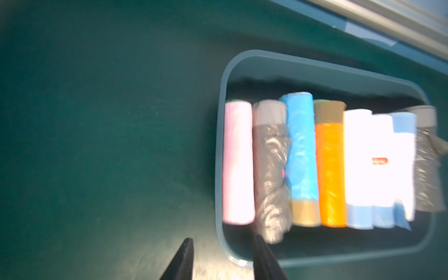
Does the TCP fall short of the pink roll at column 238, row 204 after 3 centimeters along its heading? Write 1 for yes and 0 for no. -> 1
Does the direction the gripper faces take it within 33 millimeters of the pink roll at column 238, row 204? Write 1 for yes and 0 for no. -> 0
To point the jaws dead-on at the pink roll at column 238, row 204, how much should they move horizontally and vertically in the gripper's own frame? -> right 2.0 centimeters; down 3.9 centimeters
